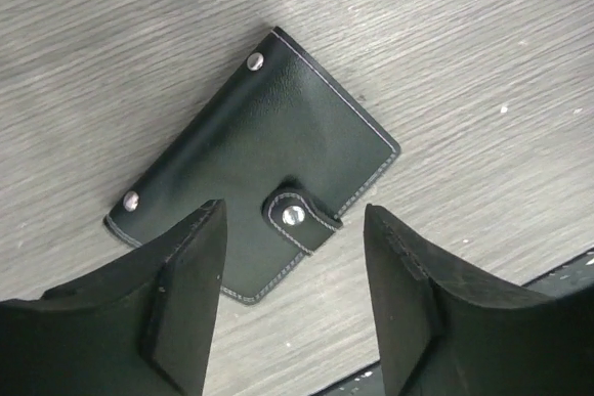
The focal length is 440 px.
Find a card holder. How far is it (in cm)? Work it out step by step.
Location: (281, 150)
Edges: (189, 125), (322, 243)
Span in pixels = sqrt((322 - 189)^2 + (243 - 125)^2) = 178 px
True span ≈ 7.8 cm
Depth = focal length * true span / span in pixels = 440 * 7.8 / 178 = 19.3 cm
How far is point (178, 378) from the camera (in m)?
0.094
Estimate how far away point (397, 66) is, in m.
0.197
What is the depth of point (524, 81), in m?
0.221
